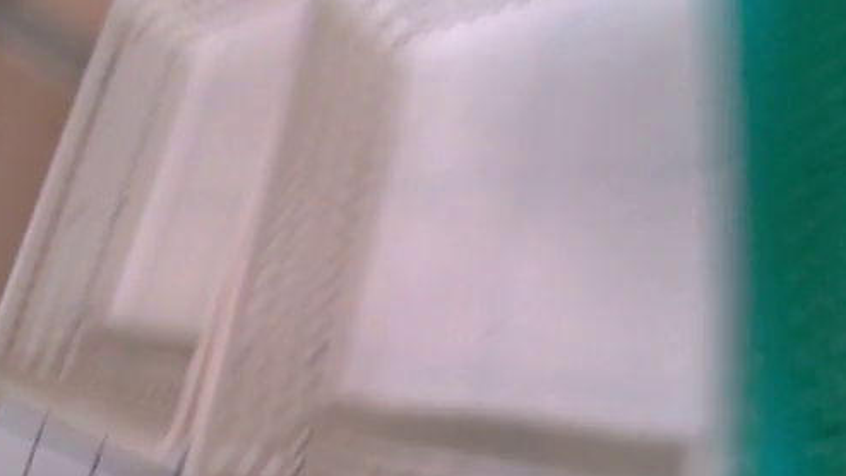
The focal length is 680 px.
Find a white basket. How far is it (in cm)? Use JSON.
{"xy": [394, 442], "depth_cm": 33.0}
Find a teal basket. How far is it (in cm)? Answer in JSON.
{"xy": [836, 238], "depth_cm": 22.9}
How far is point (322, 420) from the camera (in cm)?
35.2
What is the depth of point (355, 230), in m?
0.368
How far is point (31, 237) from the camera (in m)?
0.498
